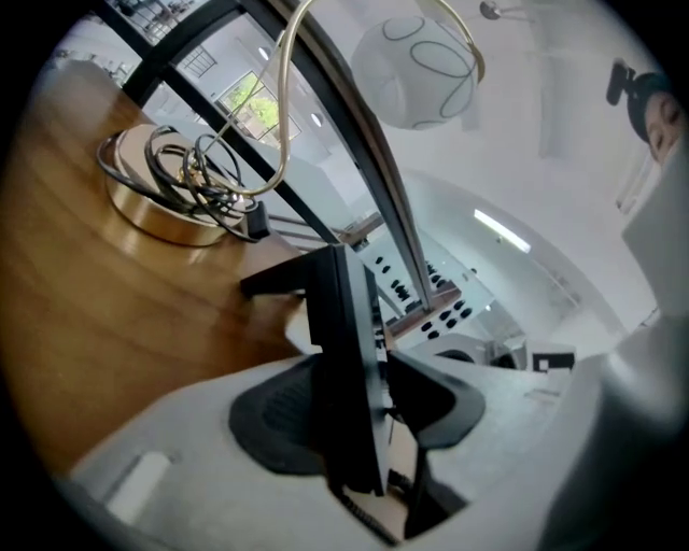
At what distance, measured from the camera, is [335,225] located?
222.6cm

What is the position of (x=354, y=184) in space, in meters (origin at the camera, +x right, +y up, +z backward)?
(0.084, 2.016, -3.382)

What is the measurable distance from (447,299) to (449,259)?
258.1 cm

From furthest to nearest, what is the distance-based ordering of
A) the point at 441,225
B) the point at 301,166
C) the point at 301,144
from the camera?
the point at 301,144 → the point at 441,225 → the point at 301,166

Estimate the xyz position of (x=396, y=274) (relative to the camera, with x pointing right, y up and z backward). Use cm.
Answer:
(111.4, -3.0, -386.1)

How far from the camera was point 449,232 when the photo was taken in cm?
340.3

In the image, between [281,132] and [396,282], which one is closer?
[281,132]

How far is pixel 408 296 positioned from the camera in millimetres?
3458

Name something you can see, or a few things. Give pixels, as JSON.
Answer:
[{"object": "telephone", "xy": [345, 355]}]

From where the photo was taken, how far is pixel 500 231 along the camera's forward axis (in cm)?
238.9

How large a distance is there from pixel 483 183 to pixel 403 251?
78.13 inches

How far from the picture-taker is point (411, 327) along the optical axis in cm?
131.8

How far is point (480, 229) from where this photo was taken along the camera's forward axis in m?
2.927

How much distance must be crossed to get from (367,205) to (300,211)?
3.162m

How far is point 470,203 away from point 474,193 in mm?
179

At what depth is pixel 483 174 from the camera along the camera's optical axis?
1.546 metres

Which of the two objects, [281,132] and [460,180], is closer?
[281,132]

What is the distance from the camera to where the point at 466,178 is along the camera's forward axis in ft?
5.471
